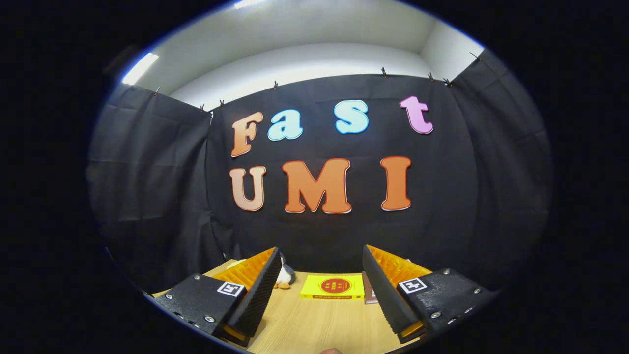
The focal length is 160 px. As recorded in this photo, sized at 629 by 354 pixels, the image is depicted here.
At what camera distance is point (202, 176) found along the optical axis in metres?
1.021

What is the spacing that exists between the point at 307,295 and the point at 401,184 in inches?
28.55

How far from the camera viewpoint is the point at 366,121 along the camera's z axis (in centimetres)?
79.6

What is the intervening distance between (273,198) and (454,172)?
105.4cm

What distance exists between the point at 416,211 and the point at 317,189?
0.540 meters

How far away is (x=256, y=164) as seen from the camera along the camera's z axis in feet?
3.131

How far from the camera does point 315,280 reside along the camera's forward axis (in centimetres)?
59.7

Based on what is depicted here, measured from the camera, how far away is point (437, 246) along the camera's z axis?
658mm

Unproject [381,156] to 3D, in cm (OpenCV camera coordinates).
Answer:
(31.5, -16.0, 77.0)

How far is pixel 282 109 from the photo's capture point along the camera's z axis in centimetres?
93.6

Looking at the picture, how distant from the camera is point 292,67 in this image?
3.331 ft

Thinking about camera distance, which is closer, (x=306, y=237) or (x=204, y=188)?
(x=306, y=237)

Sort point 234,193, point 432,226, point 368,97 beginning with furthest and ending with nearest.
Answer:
point 234,193 → point 368,97 → point 432,226

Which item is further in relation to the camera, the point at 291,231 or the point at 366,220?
the point at 291,231

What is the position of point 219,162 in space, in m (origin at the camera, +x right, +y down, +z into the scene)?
(-0.759, -0.184, 1.052)

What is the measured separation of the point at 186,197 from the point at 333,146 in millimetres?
1097

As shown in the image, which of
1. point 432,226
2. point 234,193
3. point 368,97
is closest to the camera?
point 432,226

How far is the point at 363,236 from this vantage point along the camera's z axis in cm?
76.8

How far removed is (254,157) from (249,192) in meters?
0.262

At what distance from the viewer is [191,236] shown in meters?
0.822

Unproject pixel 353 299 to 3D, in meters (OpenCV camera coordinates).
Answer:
(0.133, 0.530, 0.470)

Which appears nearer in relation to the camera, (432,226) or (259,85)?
(432,226)

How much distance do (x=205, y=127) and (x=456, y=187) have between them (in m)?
1.931
